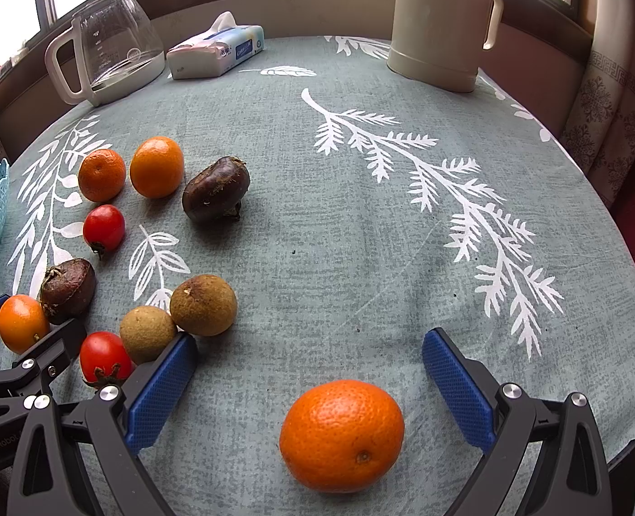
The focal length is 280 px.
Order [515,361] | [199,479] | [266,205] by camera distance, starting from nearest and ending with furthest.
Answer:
[199,479] < [515,361] < [266,205]

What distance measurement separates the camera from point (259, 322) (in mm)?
118

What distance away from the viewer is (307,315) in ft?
0.394

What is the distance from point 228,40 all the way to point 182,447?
0.419 m

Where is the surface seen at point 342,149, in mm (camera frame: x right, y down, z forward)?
(18, -74, 181)

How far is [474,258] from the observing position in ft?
0.440

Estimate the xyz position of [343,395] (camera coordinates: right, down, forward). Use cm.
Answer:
(0.8, 4.1, 7.6)

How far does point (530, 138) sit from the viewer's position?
20.9cm

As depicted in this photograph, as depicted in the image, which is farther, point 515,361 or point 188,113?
point 188,113

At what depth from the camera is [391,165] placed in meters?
0.174

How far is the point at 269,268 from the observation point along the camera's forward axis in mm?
131

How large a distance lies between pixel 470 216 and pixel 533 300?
6.3cm

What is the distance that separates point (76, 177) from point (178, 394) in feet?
0.812

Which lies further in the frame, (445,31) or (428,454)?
(445,31)

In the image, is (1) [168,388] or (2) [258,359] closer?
(1) [168,388]

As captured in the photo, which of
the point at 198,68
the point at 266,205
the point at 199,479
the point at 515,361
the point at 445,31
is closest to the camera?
the point at 199,479

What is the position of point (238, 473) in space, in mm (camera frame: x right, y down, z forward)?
(-29, 81, 79)

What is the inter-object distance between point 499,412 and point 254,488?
8.7cm

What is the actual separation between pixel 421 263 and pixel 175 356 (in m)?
0.117

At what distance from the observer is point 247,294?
125 millimetres

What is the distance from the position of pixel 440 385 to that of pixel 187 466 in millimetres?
103

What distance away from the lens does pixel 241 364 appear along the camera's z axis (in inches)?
4.21

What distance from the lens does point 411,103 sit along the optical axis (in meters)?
0.229
